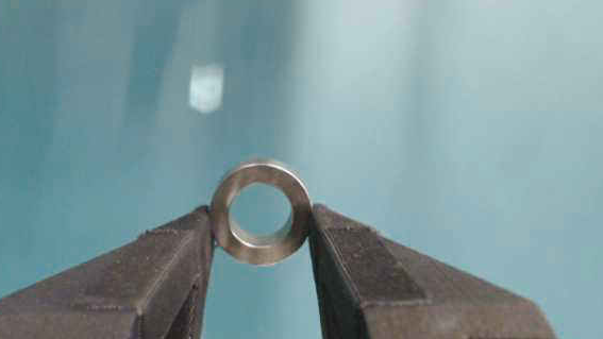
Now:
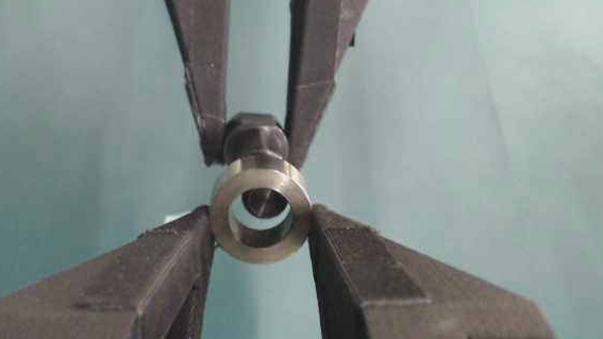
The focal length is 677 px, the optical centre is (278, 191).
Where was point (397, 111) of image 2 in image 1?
out of view
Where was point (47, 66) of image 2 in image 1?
out of view
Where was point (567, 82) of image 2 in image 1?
out of view
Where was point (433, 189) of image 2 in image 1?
out of view
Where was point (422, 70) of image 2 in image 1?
out of view
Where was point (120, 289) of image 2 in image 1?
on the gripper
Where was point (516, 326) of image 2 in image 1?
on the gripper
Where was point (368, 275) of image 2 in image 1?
on the gripper
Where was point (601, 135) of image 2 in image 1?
out of view
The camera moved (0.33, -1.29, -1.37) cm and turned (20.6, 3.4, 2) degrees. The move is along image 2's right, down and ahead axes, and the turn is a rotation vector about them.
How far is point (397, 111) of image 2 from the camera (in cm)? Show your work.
In image 1: out of view, so can't triangulate
Estimated depth ≈ 37.4 cm
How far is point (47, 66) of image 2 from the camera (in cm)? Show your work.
In image 1: out of view, so can't triangulate
Estimated depth ≈ 34.5 cm
